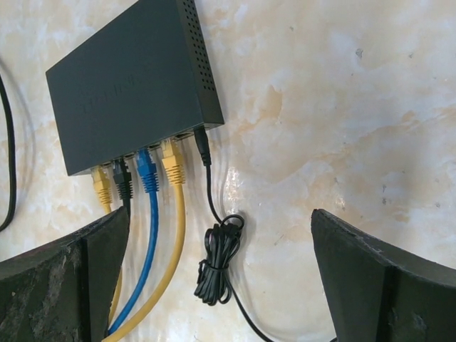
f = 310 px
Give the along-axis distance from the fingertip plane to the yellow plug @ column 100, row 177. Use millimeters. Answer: 90 mm
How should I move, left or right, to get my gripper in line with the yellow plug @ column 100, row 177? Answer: left
